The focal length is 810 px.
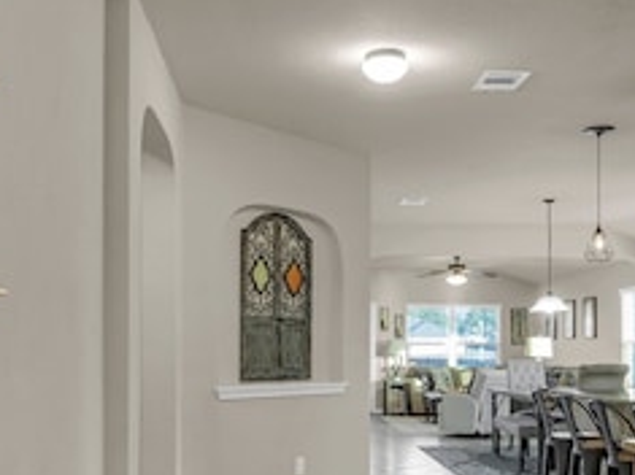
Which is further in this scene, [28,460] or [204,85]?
[204,85]

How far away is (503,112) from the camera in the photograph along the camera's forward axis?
17.7ft

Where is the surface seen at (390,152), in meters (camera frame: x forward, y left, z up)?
(6.41, -0.56, 0.62)

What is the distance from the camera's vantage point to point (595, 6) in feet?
12.4

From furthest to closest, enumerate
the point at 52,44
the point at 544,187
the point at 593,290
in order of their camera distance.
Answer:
the point at 593,290 → the point at 544,187 → the point at 52,44

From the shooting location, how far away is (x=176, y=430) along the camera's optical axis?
4.65 meters

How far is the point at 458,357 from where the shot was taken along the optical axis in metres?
15.6

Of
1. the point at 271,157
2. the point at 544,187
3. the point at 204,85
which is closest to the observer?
the point at 204,85

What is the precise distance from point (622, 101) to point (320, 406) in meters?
2.83

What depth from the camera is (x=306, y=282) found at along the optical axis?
6.01 meters

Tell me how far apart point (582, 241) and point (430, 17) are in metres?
6.93

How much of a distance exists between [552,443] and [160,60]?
3.90m

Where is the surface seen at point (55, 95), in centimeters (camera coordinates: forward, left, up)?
(256, 80, 42)

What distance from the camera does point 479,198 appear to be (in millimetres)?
8268

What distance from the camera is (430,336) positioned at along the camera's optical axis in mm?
15634

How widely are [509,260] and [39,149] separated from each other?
897 centimetres

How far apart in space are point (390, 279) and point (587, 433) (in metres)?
9.90

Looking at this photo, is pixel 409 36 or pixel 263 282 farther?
pixel 263 282

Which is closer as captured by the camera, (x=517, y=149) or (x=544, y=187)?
(x=517, y=149)

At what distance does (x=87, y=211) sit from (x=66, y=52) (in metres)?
0.54

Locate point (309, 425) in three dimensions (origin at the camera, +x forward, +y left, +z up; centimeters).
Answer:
(568, 6, -136)

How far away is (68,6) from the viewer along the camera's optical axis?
110 inches

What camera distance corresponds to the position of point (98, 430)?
3096 millimetres
